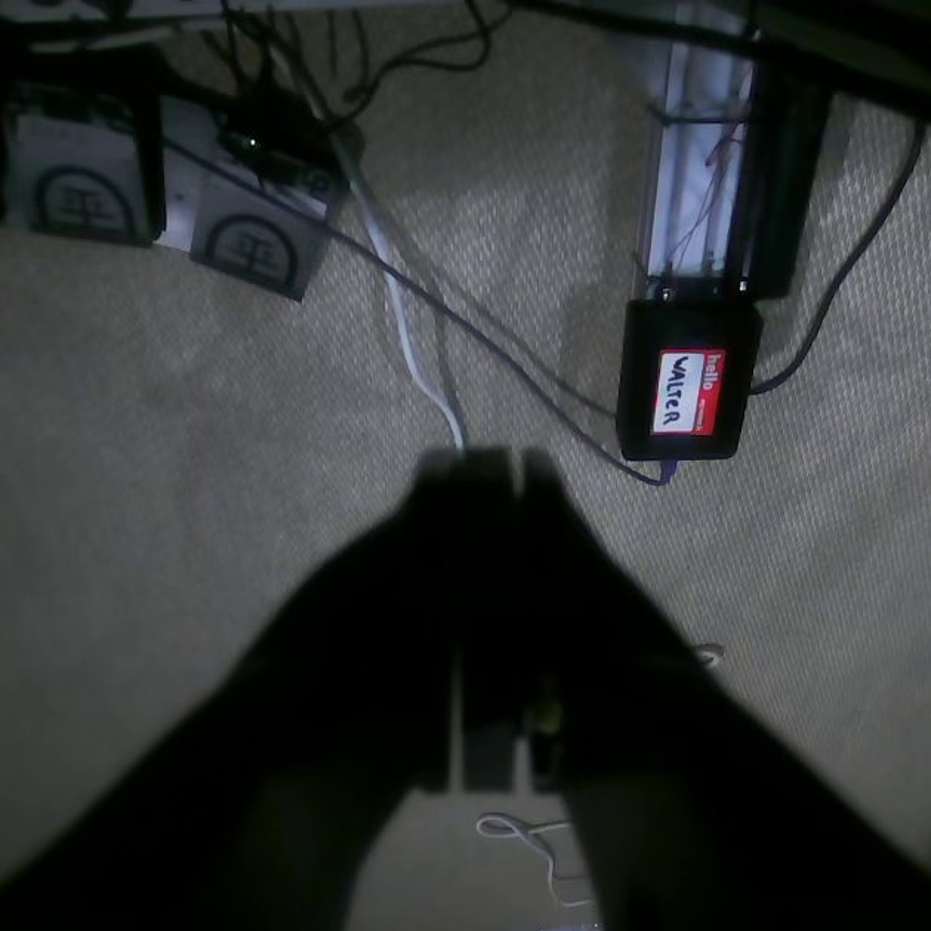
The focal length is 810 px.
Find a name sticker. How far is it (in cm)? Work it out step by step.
Pixel: (688, 390)
Edges: (683, 436), (693, 349)
Size in pixels = √((693 - 683)² + (436 - 349)²) = 88 px
Real size ≈ 6.7 cm
Distance from the camera = focal length × real size / size in pixels = 810 × 6.7 / 88 = 61.7 cm
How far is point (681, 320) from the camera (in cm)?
59.6
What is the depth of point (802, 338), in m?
0.705
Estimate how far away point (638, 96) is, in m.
0.555
